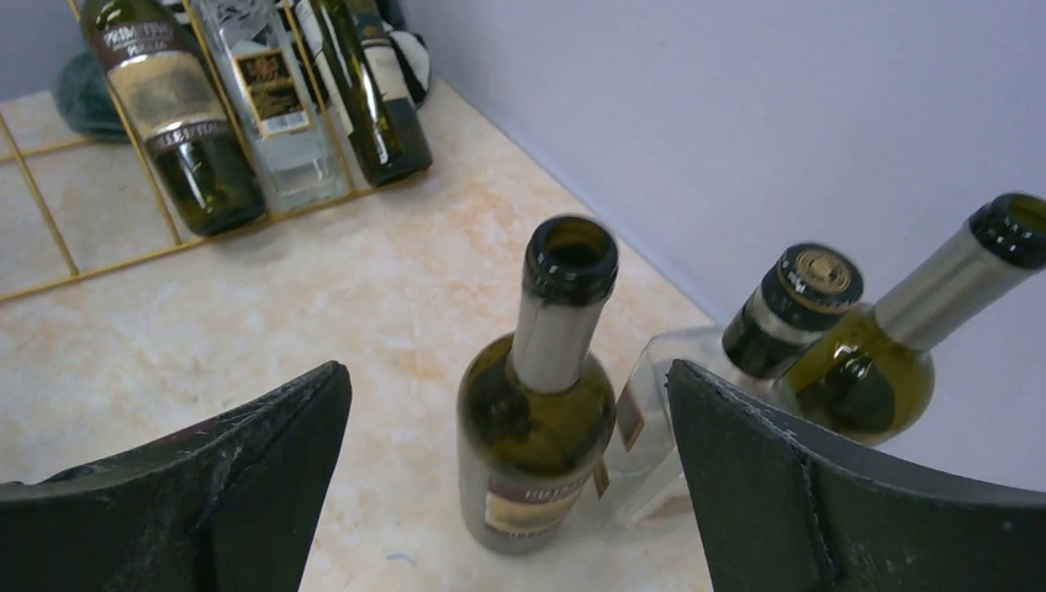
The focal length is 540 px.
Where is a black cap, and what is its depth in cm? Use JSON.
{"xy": [1008, 222], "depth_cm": 18.5}
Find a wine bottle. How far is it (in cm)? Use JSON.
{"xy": [535, 395], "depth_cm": 21.3}
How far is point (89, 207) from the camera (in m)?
0.53
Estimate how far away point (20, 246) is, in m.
0.49
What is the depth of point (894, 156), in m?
0.34
